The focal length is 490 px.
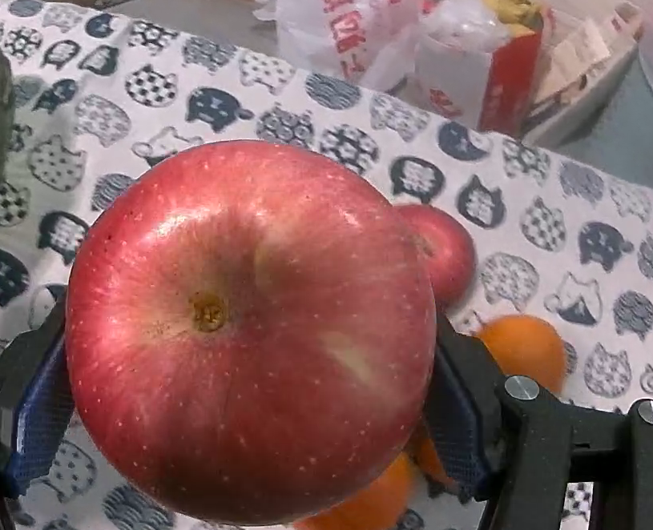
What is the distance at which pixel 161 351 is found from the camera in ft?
0.238

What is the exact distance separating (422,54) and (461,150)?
1.158 feet

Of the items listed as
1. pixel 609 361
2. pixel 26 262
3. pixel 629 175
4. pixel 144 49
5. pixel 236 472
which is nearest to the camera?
pixel 236 472

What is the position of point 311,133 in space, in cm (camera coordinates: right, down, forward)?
(-1.0, -9.1, 33.4)

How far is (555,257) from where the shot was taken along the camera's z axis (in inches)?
12.90

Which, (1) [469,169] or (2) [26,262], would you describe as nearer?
(2) [26,262]

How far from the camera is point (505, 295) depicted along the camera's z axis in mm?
321

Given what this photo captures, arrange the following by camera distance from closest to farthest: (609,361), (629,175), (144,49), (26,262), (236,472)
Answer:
(236,472) → (26,262) → (609,361) → (144,49) → (629,175)

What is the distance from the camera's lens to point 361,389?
71mm

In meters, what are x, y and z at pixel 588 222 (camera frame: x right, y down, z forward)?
(0.193, -0.022, 0.327)

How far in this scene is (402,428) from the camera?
0.080 meters

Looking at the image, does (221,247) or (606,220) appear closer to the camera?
(221,247)

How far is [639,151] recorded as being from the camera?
2.026ft

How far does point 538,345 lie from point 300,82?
0.236m

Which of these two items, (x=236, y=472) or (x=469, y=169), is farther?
(x=469, y=169)

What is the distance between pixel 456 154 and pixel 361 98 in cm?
7.8

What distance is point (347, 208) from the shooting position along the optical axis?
2.99 inches

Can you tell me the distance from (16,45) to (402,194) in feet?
1.143

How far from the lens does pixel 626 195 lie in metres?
0.332

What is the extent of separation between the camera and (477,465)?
2.84 inches

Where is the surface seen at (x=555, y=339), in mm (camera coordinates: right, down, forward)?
(128, 46, 254)

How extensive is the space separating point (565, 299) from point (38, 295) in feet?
1.148

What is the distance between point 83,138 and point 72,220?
0.201 feet
